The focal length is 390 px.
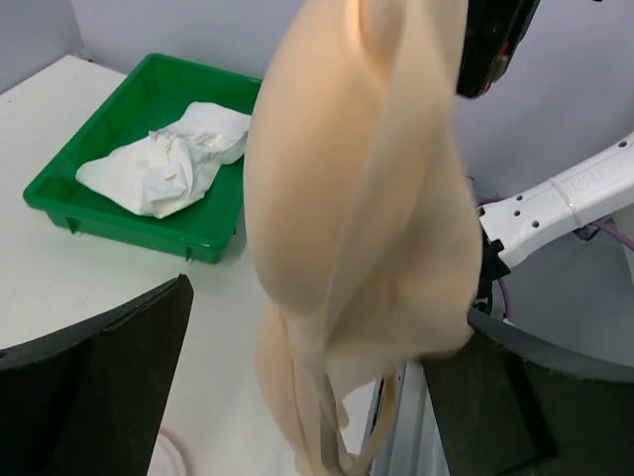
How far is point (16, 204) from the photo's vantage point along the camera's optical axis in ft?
1.671

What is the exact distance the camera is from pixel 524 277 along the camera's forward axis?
0.609 m

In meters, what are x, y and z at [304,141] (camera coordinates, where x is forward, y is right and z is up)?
(0.065, -0.002, 0.017)

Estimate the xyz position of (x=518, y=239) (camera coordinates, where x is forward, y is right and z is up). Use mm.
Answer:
(397, 209, 1)

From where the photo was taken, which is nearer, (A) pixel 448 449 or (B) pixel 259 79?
(A) pixel 448 449

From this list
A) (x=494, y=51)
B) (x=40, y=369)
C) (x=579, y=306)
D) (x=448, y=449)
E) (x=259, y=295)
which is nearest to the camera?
(x=40, y=369)

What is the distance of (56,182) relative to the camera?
490 mm

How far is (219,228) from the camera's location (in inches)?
21.52

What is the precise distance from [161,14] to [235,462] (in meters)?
0.701

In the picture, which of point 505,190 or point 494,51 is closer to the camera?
point 494,51

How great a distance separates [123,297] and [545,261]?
638 mm

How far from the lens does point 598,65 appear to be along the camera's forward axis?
0.536m

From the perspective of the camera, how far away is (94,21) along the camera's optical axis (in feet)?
2.339

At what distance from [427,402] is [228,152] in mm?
451

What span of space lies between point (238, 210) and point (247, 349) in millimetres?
173

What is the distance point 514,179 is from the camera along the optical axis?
706 millimetres

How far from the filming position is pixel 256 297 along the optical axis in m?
0.498
